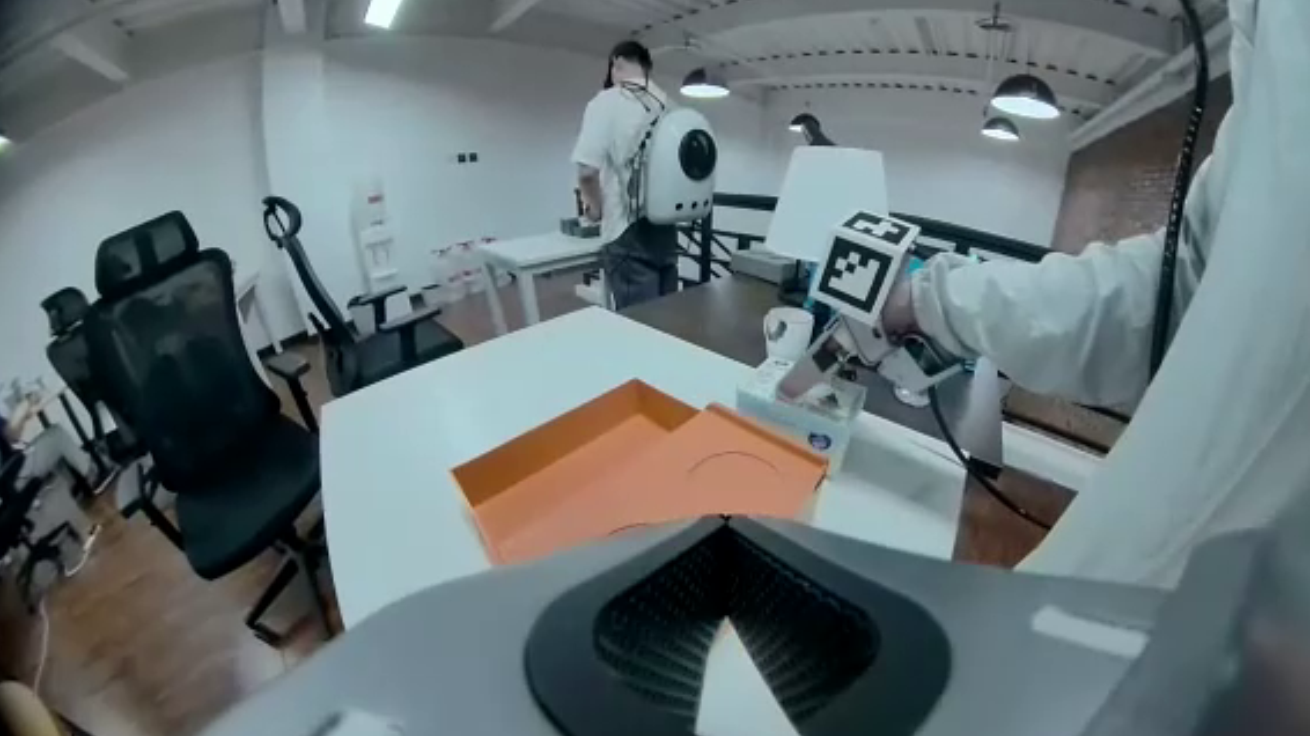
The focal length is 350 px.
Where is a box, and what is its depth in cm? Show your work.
Location: (822, 420)
Edges: (738, 389), (853, 432)
Size in the image = sqrt((853 - 738)^2 + (432 - 389)^2) = 123 px
Real size ≈ 13.2 cm
Distance from the camera = focal length * real size / size in the image = 350 * 13.2 / 123 = 37.6 cm
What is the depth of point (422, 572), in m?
0.235
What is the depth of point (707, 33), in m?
2.979
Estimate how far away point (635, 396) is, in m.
0.449
